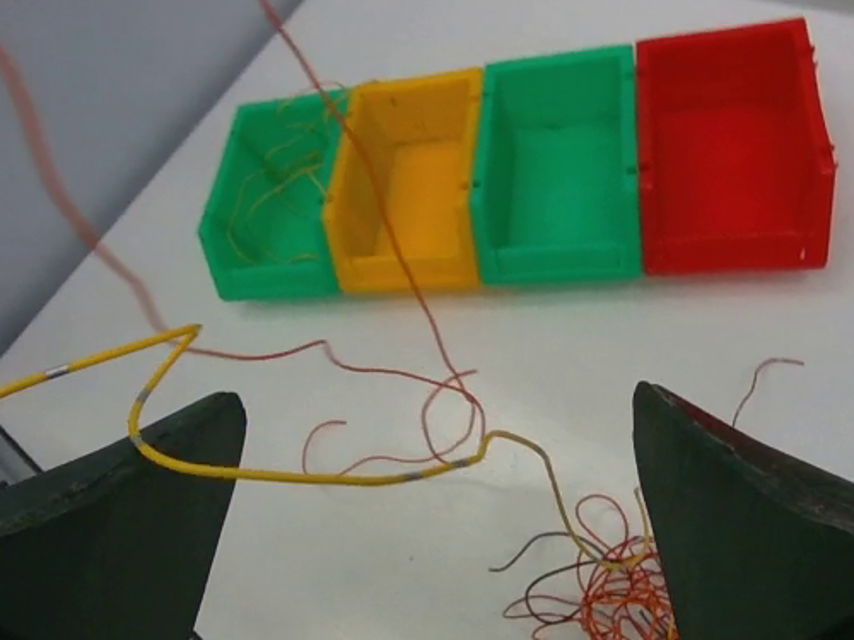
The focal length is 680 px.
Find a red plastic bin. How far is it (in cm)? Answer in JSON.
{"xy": [735, 147], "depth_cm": 53.6}
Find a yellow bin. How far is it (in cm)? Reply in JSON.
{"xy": [415, 127], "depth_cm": 61.7}
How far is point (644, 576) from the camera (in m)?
0.42
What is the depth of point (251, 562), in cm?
50.6
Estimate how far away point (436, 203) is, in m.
0.60
